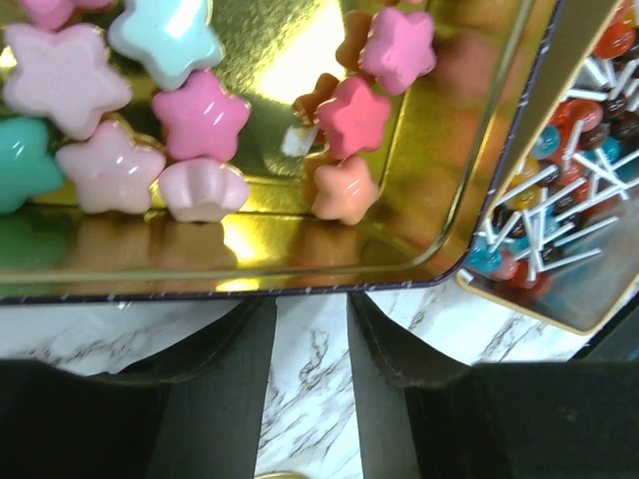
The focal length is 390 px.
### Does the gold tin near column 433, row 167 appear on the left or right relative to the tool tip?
right

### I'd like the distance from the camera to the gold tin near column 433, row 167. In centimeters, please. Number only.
12.3

